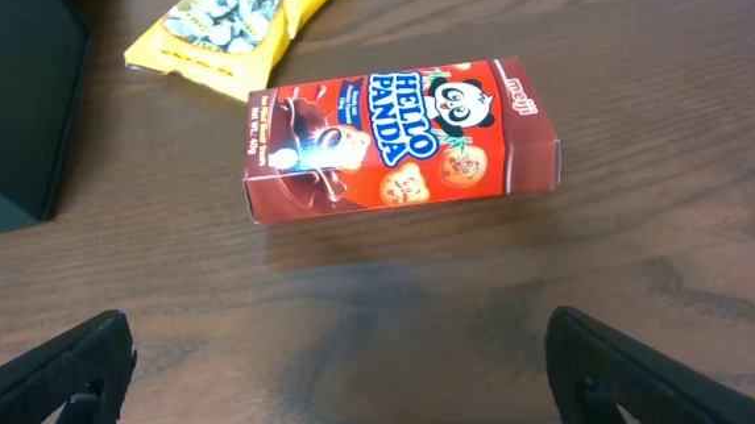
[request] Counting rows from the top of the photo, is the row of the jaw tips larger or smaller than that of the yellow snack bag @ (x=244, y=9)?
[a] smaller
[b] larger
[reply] b
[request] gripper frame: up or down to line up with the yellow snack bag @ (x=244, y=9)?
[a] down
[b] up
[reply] b
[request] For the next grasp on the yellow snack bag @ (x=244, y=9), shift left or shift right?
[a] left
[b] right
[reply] a
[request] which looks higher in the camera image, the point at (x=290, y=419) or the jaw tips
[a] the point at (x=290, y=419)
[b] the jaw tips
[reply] b
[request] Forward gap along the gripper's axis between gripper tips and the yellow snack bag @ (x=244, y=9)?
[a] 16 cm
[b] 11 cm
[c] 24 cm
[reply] c
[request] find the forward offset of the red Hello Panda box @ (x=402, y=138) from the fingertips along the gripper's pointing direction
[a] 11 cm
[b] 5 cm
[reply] a
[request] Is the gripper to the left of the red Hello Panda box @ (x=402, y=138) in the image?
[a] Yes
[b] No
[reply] a
